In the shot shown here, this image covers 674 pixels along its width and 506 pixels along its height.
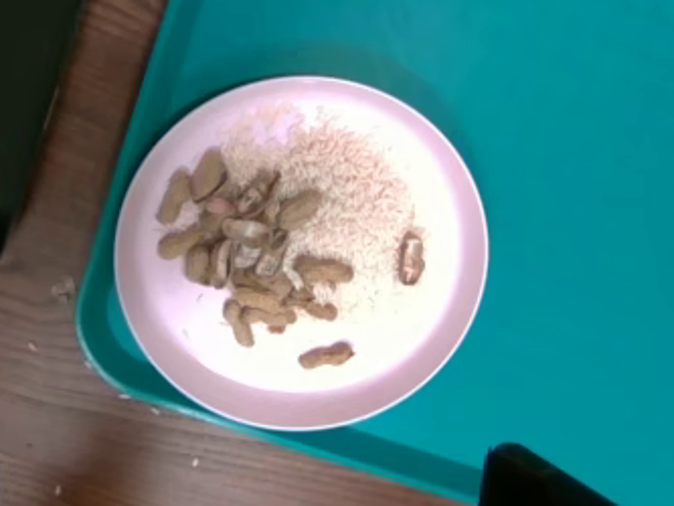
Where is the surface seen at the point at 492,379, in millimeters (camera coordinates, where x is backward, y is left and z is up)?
(-387, -85, -71)

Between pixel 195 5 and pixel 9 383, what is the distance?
9.09 inches

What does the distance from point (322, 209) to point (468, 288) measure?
0.087 m

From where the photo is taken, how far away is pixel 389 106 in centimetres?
31.9

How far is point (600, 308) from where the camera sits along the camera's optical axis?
382 mm

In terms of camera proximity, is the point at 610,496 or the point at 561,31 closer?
the point at 561,31

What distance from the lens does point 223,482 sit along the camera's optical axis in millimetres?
388

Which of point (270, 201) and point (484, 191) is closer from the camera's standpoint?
point (270, 201)

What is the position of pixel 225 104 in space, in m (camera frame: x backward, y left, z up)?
(-0.308, 0.053, 0.071)

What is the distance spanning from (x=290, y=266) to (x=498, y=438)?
0.548 feet

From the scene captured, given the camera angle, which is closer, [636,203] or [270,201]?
[270,201]

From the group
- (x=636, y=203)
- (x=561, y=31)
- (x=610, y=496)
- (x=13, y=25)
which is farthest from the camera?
(x=610, y=496)

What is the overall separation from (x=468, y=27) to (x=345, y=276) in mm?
135

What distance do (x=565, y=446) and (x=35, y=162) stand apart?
13.28 inches

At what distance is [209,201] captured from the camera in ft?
1.063

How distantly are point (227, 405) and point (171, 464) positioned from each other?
0.207ft

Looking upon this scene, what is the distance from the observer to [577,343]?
1.269 feet

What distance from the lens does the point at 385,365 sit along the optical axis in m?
0.368

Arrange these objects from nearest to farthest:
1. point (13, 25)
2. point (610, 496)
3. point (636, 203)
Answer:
point (13, 25), point (636, 203), point (610, 496)

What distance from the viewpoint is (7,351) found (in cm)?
34.6

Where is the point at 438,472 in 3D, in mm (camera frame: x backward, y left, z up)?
(-397, -57, -127)

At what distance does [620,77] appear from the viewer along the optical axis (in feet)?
1.133

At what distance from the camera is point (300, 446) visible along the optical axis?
0.373 metres
